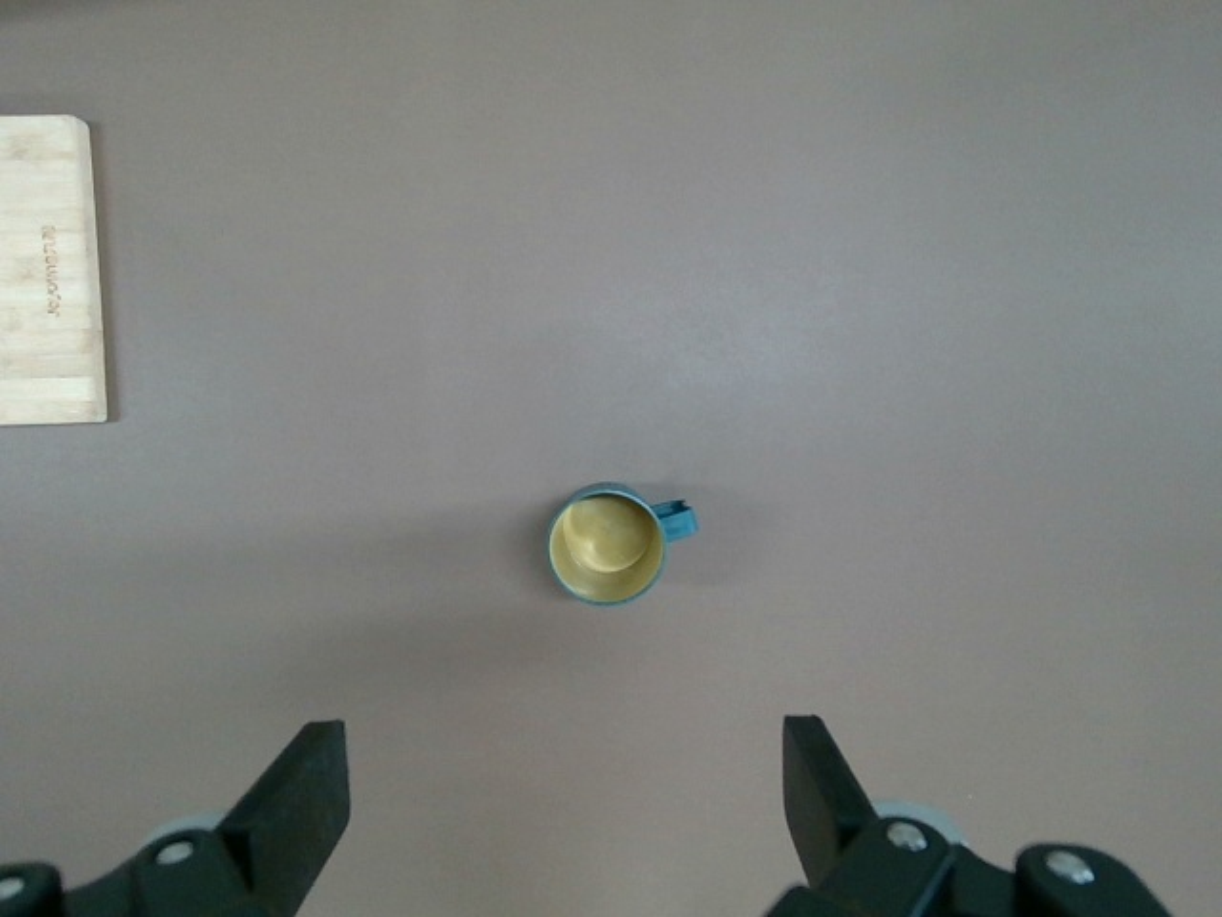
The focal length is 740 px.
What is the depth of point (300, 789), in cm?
12.6
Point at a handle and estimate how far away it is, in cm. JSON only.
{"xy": [676, 516], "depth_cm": 57.2}
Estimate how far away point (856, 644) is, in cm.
61.0
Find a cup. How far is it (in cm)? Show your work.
Position in the image: (608, 535)
Edge pixels: (569, 593), (644, 500)
Apparent span = √((644 - 569)² + (593 - 500)²) = 119 px
Actual span ≈ 9.0 cm
Depth = focal length · actual span / apparent span = 740 · 9.0 / 119 = 56.0 cm
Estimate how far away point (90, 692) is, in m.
0.613
